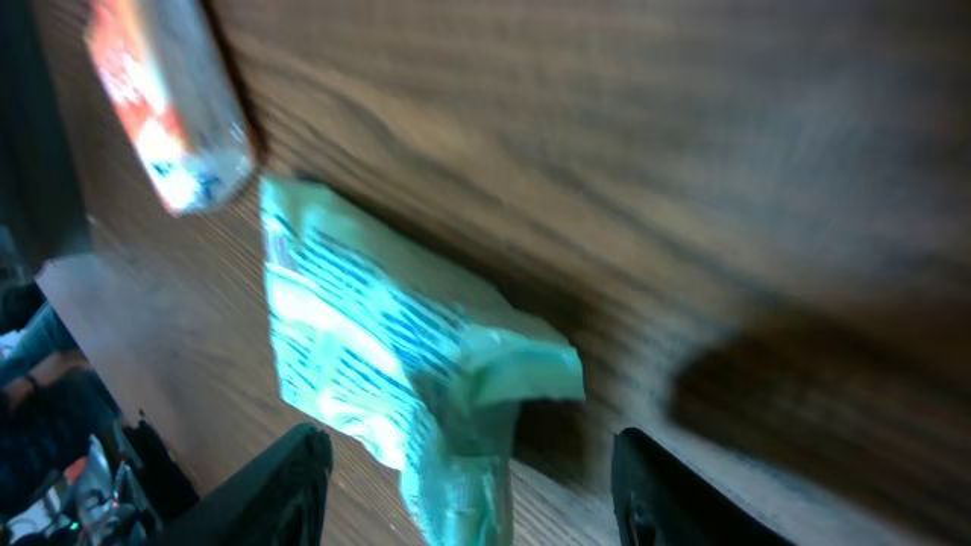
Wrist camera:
Q1. Could you tell me the side and height adjustment to line the gripper up with the teal packet at [413, 357]? Reply in plain English.
A1. The in-plane displacement between the gripper axis and the teal packet at [413, 357] amounts to 1.3 cm to the left and 1.8 cm up.

